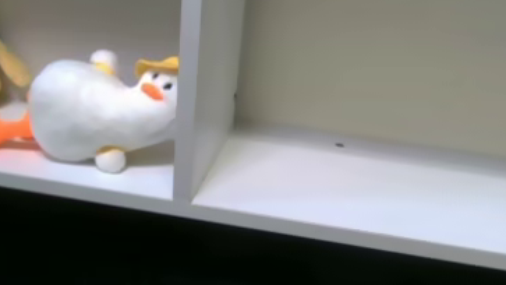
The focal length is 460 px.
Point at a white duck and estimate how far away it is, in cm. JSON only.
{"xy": [85, 111], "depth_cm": 32.9}
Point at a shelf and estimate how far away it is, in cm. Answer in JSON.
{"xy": [421, 206], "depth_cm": 34.5}
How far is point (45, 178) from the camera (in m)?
0.324
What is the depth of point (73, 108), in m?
0.329
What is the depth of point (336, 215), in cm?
31.8
